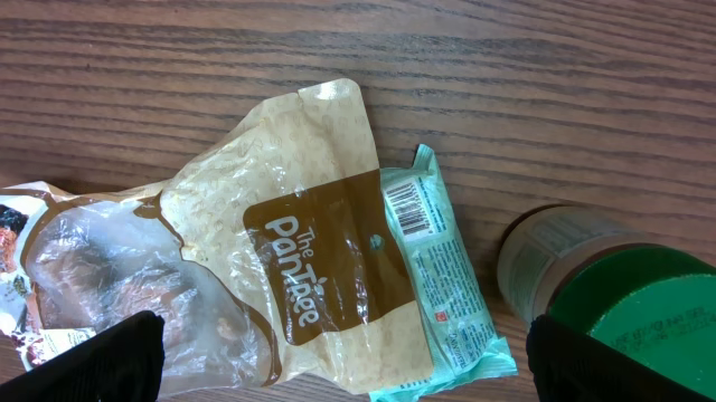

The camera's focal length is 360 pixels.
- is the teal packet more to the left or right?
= right
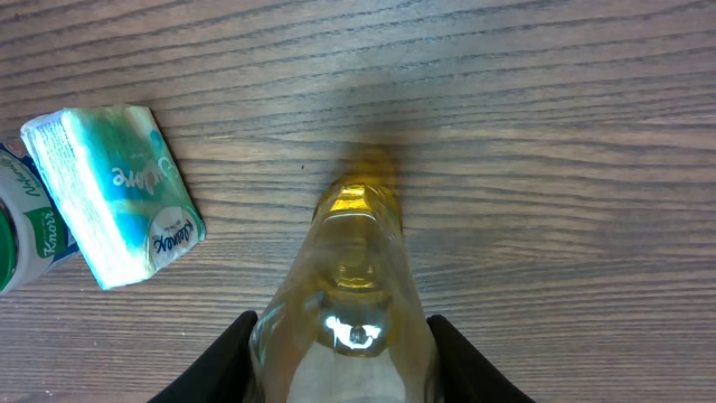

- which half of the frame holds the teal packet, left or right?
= left
